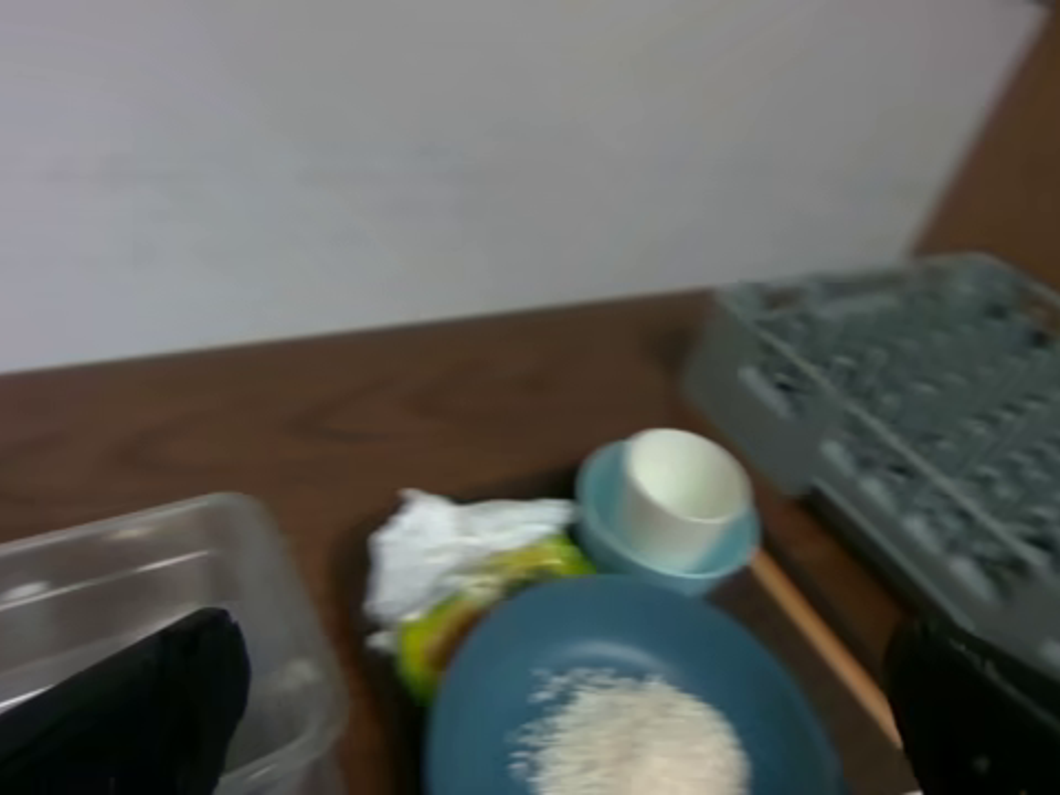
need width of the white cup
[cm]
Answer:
8 cm
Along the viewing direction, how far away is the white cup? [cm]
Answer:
46 cm
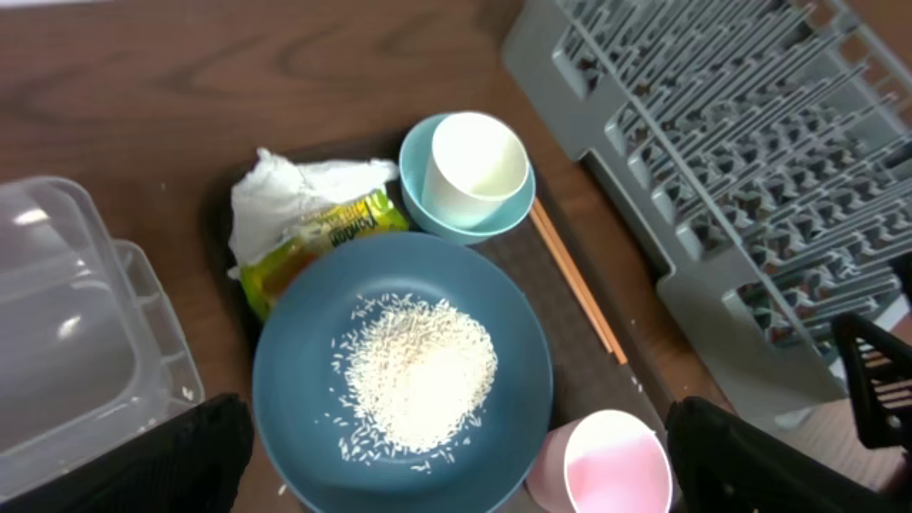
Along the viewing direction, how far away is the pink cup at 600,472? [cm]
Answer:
33 cm
